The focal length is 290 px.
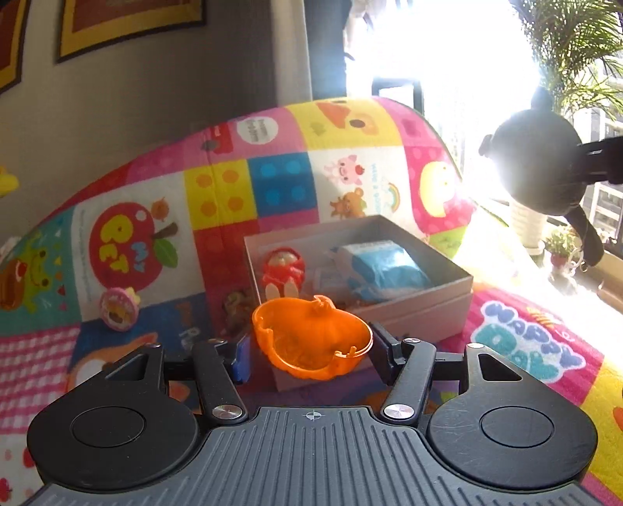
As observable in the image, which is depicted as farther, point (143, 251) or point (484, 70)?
point (484, 70)

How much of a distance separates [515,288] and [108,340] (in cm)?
56.1

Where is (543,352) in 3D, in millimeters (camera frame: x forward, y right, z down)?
(218, 240, 99)

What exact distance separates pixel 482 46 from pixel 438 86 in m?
0.633

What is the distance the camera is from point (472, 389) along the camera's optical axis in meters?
0.064

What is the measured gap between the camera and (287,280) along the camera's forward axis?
31.5 cm

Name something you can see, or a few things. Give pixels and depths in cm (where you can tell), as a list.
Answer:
- small brown toy (235, 311): 29.8 cm
- plush (534, 167)
- red doll (283, 268): 32.7 cm
- open pink box (428, 311): 23.7 cm
- orange pumpkin-shaped shell (311, 334)
- blue packet (384, 268): 28.1 cm

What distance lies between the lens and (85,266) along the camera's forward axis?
32.8cm

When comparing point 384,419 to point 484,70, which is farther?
point 484,70

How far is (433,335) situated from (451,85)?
248.0 cm

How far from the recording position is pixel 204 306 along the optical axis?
13.80 inches

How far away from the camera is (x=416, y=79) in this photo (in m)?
2.235

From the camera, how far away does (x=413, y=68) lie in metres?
2.189

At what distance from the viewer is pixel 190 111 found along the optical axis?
1.035 meters

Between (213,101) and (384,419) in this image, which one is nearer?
(384,419)

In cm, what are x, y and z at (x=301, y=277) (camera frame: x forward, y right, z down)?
(32.9, -1.2, 2.3)

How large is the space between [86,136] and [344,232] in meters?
1.178

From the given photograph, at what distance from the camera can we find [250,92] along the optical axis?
0.810 meters
